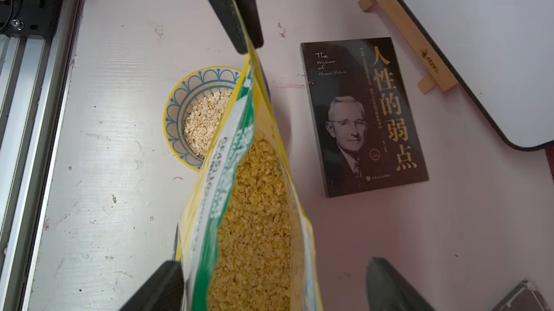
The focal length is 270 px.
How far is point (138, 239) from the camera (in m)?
0.312
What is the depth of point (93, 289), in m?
0.294
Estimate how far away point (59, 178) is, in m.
0.317
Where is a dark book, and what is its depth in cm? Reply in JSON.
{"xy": [371, 156], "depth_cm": 36.3}
